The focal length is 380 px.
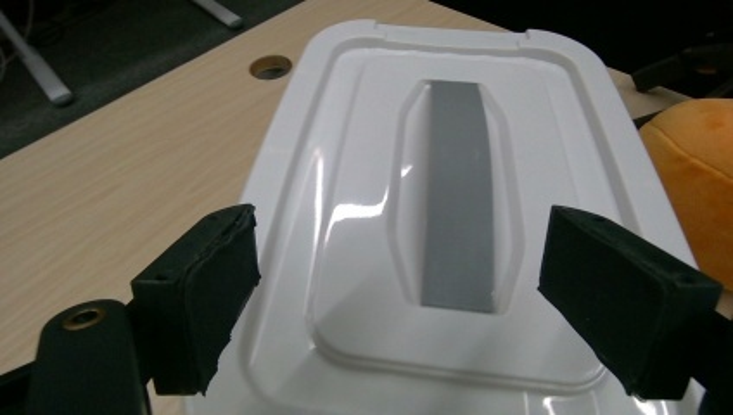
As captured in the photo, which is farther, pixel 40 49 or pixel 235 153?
pixel 40 49

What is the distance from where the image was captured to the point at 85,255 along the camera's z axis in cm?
28.8

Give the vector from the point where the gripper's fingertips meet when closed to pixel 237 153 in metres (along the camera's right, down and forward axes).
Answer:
(-0.131, -0.059, 0.240)

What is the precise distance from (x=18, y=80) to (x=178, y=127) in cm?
169.8

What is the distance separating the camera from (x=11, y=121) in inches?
52.89

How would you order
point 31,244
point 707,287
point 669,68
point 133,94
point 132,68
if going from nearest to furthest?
point 707,287
point 31,244
point 669,68
point 133,94
point 132,68

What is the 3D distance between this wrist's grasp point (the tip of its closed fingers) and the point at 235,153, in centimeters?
28.0

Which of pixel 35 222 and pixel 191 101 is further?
pixel 191 101

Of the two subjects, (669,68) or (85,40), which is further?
(85,40)

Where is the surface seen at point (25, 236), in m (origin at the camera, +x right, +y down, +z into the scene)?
(-0.274, 0.023, 0.299)

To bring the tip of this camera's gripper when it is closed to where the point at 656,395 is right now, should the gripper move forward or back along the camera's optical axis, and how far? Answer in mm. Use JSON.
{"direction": "back", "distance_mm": 45}

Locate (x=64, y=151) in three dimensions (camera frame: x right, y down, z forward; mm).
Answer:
(-289, -54, 355)

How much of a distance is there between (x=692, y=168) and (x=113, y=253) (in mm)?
408

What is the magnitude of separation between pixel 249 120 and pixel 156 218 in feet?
0.44

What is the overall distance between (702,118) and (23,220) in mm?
508

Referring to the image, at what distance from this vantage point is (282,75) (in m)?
0.43

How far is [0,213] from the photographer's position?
0.31m

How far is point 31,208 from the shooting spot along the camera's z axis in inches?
12.41

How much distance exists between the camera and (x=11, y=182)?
33.2cm

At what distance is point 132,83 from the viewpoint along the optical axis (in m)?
1.48

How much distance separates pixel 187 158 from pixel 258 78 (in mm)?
135

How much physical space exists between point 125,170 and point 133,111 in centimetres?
8.5

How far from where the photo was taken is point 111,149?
0.36 m

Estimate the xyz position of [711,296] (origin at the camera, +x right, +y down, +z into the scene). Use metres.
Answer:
(0.057, 0.015, 0.062)

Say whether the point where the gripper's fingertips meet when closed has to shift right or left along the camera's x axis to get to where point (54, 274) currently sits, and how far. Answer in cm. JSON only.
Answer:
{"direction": "left", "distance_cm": 24.4}

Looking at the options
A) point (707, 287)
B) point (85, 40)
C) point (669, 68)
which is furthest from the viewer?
point (85, 40)

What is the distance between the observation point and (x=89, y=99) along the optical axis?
1.42 metres
